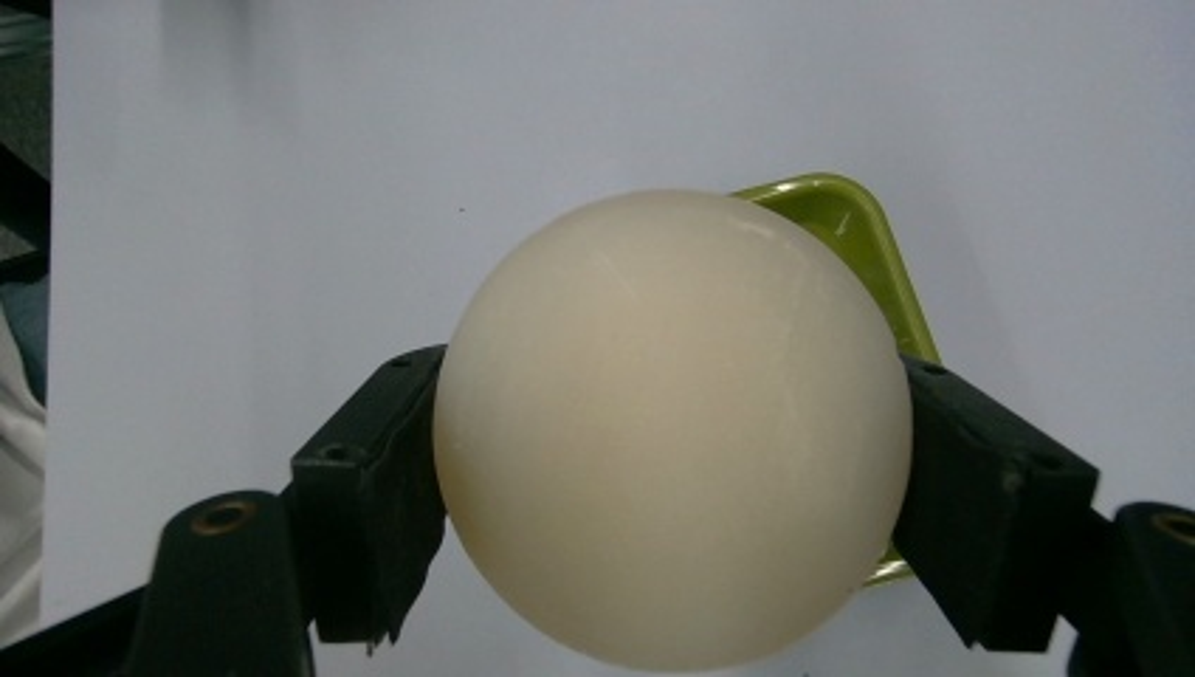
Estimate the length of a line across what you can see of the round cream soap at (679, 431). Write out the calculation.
Physical size ≈ 5.6 cm
Endpoints: (435, 431), (908, 431)
Size in pixels = 908 - 435 = 473 px
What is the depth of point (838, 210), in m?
0.207
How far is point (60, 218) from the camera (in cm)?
25.5
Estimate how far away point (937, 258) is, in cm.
23.3
